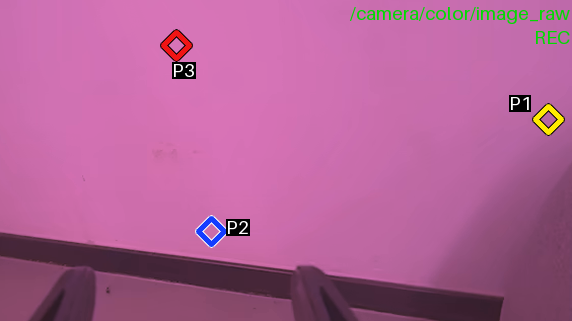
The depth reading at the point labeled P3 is 49.9 cm.
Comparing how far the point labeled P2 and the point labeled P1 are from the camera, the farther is the point labeled P2.
